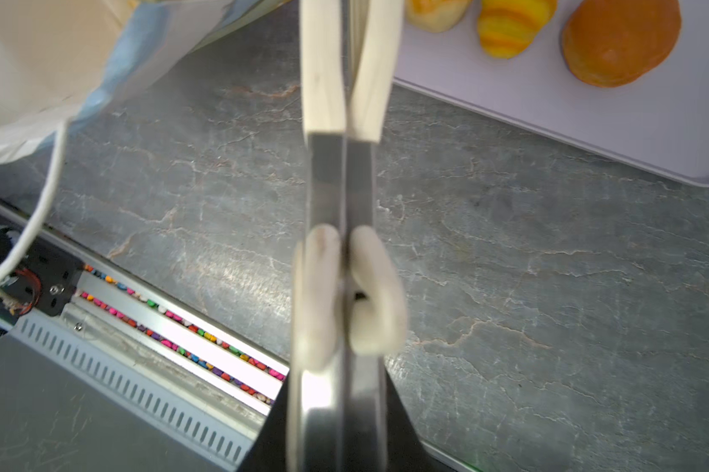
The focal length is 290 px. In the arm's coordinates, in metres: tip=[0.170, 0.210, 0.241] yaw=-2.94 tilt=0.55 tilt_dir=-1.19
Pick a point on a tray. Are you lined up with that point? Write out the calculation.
Tray: at (662, 123)
Where the gripper would land: (354, 271)
Error right in the picture ≈ 0.324 m
Error up in the picture ≈ 0.145 m
Picture right, in the arm's axes = (cos(yaw), sin(yaw)) = (cos(-2.94), sin(-2.94)) = (-0.980, -0.200)
Picture up, in the arm's axes = (-sin(yaw), cos(yaw)) = (0.200, -0.980)
Move = error right × picture right + error up × picture up = 0.324 × (-0.980, -0.200) + 0.145 × (0.200, -0.980) = (-0.289, -0.207) m
Goal = tip + move = (0.170, 0.210) + (-0.289, -0.207) = (-0.119, 0.003) m
Length of the move = √((-0.289)² + (-0.207)²) = 0.355 m
Lined up (within 0.02 m)? 0.355 ≥ 0.02, so no
